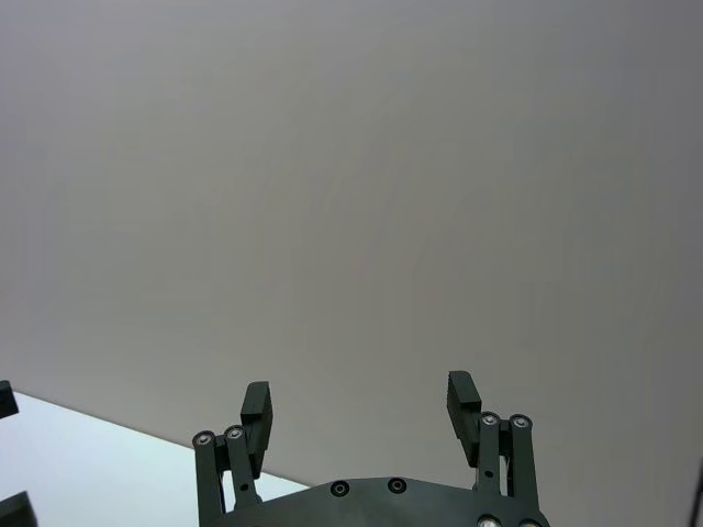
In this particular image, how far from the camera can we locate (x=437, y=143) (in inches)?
11.81

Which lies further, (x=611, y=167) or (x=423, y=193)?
(x=423, y=193)

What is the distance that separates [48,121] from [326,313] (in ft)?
1.166

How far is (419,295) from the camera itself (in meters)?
0.332

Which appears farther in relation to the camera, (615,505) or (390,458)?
(390,458)

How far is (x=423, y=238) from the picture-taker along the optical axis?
0.320 metres

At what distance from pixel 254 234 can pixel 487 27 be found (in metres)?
0.234

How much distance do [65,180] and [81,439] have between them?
0.931 feet

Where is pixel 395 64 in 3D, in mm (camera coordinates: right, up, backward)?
(33, 138, -298)

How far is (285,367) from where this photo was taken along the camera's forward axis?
0.398m

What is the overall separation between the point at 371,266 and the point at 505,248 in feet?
0.330

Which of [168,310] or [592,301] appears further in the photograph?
[168,310]

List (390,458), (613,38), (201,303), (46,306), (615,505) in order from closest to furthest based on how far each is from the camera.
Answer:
(613,38), (615,505), (390,458), (201,303), (46,306)

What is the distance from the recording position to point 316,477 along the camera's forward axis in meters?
0.413

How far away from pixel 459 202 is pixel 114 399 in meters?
0.453

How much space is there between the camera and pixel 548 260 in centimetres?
29.1

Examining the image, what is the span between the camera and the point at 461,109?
28.9cm

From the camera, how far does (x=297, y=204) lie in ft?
1.157

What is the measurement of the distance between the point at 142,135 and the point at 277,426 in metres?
0.303

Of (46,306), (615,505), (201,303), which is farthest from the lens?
(46,306)

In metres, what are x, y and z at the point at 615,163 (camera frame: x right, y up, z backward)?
(0.164, 0.062, -0.263)

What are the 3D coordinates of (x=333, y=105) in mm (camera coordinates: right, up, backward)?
(-11, 118, -322)

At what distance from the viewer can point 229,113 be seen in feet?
1.171
